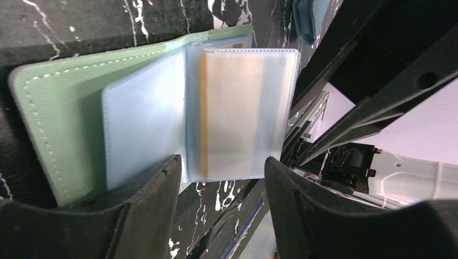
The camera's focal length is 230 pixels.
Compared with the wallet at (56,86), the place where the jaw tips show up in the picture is lower.
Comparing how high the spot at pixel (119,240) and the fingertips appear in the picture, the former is lower.
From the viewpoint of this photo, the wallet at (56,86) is 7.7cm away.
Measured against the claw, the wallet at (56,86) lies left.
